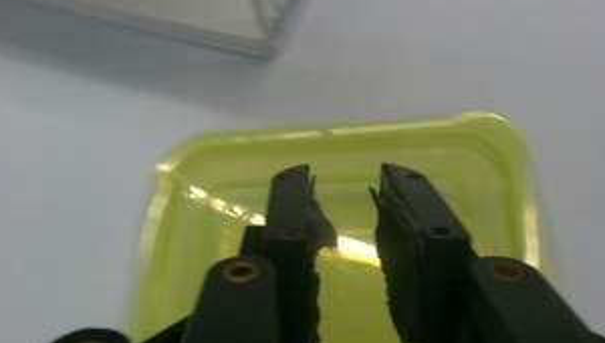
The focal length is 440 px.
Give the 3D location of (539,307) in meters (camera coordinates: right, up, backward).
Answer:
(0.034, -0.020, -0.062)

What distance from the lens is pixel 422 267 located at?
74mm

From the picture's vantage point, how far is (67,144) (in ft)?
0.908

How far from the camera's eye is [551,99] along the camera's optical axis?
0.770ft

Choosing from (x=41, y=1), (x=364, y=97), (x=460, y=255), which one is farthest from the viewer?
(x=41, y=1)

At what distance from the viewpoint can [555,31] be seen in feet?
0.821

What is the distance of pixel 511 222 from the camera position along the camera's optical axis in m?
0.209

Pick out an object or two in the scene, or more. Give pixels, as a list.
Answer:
- tray (214, 166)

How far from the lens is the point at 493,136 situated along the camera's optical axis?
0.750 feet

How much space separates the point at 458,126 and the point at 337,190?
0.240ft

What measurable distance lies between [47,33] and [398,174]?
32.1 cm

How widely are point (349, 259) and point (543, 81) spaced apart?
14.6 cm

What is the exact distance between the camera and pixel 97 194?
10.13 inches

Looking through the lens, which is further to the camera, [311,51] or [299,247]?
[311,51]

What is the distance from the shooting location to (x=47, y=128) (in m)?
0.285

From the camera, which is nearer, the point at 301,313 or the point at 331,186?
the point at 301,313

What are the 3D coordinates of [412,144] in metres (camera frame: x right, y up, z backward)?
(0.058, 0.014, -0.230)

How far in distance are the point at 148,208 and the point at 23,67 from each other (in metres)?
0.159
